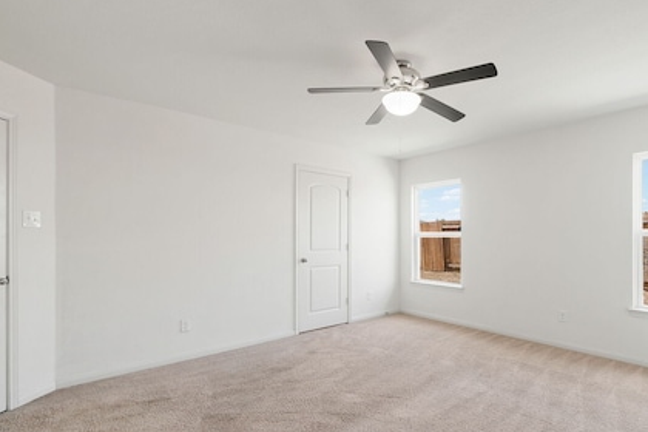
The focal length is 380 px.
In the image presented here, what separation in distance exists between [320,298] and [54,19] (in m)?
3.62

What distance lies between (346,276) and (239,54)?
10.6ft

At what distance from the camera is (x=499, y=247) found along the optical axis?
14.6 ft

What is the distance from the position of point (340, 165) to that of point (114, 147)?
253 centimetres

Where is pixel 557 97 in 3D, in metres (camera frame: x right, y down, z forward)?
(2.08, -1.04, 3.12)

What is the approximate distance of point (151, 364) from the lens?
374 centimetres

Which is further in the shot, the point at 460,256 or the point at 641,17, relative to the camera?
the point at 460,256

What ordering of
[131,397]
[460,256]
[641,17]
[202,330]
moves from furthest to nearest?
[460,256]
[202,330]
[131,397]
[641,17]

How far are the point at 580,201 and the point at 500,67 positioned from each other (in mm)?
1991

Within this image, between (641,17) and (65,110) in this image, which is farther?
(65,110)

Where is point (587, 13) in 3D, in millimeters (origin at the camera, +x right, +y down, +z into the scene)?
(1448, -1110, 1927)

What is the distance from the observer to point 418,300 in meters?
5.49

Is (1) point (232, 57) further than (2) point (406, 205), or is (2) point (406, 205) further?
(2) point (406, 205)

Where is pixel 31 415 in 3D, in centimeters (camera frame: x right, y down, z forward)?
(-194, 137, 286)

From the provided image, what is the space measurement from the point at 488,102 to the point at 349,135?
1713mm

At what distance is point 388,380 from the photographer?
3135mm

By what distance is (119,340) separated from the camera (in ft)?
11.9

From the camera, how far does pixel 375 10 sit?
2.07 m

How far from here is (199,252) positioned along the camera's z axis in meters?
4.09

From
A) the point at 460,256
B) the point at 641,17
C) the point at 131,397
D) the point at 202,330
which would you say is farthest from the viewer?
the point at 460,256

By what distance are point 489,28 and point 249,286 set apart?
3412 millimetres

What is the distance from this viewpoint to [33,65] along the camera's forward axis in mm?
3116

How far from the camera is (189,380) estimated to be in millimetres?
3368
